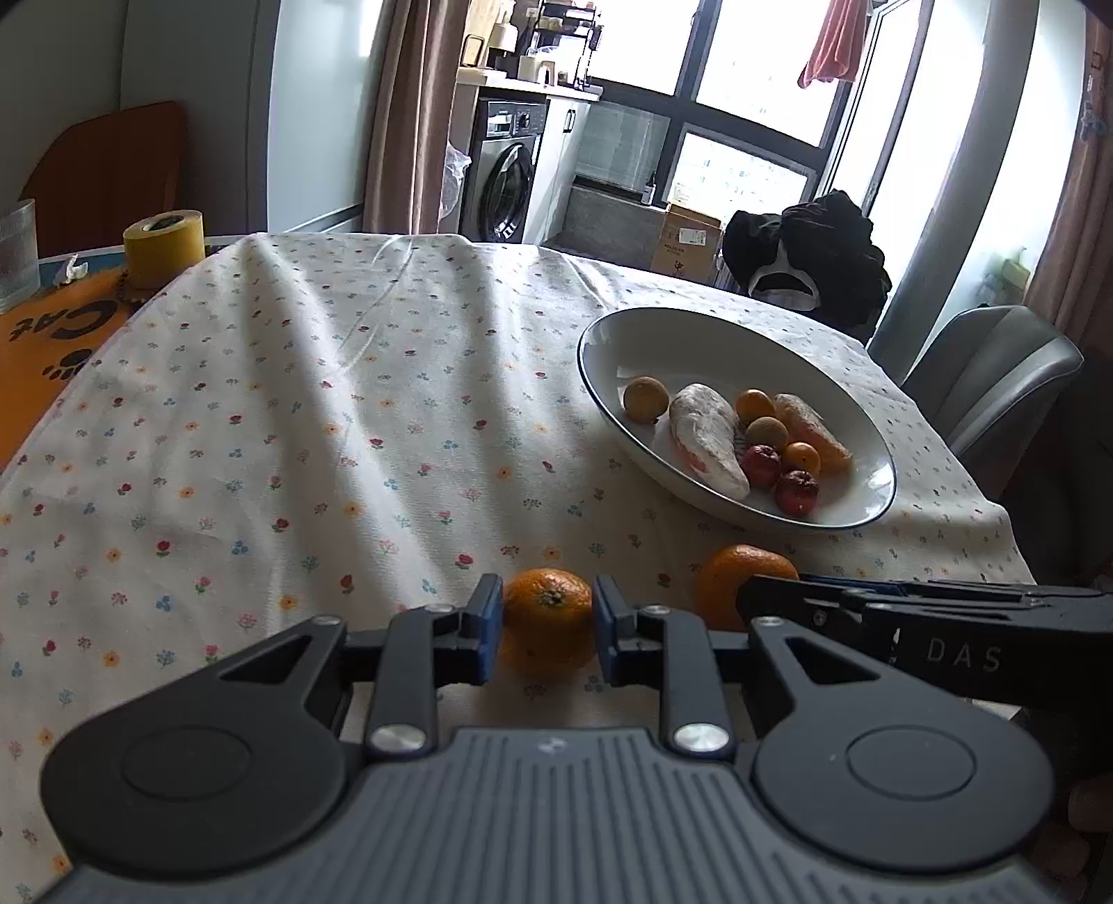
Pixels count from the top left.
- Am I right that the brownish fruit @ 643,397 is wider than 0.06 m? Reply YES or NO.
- NO
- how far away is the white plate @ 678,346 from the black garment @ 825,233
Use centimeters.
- 100.9 cm
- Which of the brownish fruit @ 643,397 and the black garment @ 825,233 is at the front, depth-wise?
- the brownish fruit
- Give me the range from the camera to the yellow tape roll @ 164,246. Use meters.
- 0.322 m
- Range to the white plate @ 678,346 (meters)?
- 0.348 m
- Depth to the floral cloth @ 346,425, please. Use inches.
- 9.5 in
